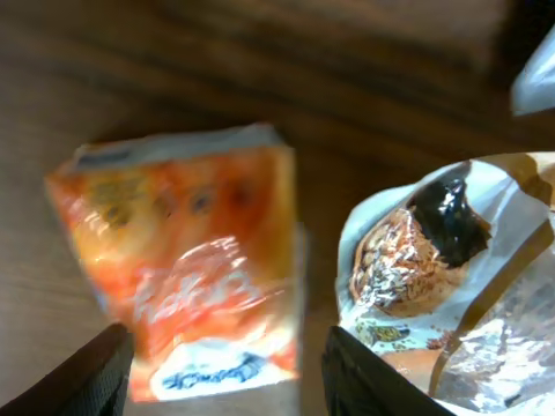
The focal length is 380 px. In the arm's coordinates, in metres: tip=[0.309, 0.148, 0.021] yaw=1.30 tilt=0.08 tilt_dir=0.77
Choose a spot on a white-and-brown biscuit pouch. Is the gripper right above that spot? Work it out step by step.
White-and-brown biscuit pouch: at (437, 266)
Where the gripper would land: (224, 344)
Error right in the image ≈ 0.051 m
Error up in the image ≈ 0.020 m
Image right, in the arm's axes = (cos(yaw), sin(yaw)) = (cos(1.30), sin(1.30)) = (0.267, 0.964)
Image up, in the arm's axes = (-sin(yaw), cos(yaw)) = (-0.964, 0.267)
Move = error right * image right + error up * image up = 0.051 * (0.267, 0.964) + 0.020 * (-0.964, 0.267) = (-0.006, 0.055) m
Goal = tip + move = (0.309, 0.148) + (-0.006, 0.055) = (0.303, 0.203) m
Distance to move = sqrt((-0.006)^2 + 0.055^2) = 0.055 m
Lined up (within 0.02 m)? 0.055 >= 0.02, so no
